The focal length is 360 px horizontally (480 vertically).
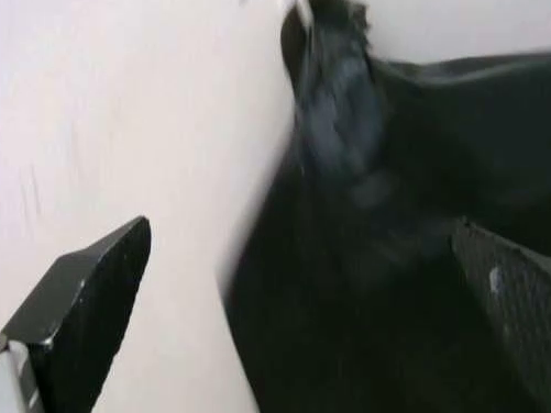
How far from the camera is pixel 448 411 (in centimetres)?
27.8

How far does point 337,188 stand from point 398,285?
0.074 m

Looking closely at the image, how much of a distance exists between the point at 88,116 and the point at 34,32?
0.378ft

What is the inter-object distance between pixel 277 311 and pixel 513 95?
0.709ft

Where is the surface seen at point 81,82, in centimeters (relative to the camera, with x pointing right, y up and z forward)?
(-24.0, 11.5, 43.5)

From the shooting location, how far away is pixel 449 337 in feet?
0.884

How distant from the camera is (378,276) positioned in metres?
0.286

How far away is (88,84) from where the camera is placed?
0.432 m

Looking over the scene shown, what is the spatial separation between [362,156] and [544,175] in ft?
0.379

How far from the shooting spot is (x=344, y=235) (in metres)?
0.294

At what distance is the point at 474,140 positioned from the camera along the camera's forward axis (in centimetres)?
24.7

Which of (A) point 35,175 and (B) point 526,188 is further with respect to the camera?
(A) point 35,175

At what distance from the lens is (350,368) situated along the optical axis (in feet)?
1.001

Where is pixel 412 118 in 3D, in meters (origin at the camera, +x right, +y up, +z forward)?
(0.099, 0.048, 0.263)

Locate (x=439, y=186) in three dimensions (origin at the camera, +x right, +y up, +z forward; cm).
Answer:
(11.7, 1.1, 25.9)

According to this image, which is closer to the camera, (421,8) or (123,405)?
(421,8)

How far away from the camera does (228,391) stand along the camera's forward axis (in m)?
0.408

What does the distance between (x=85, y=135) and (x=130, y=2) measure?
0.139 m

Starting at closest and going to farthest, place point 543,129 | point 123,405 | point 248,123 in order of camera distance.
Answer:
1. point 543,129
2. point 248,123
3. point 123,405

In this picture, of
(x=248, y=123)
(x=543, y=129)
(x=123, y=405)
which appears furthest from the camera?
(x=123, y=405)

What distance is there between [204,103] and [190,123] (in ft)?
0.075

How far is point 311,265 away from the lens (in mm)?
309

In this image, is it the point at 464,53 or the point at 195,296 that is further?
the point at 195,296
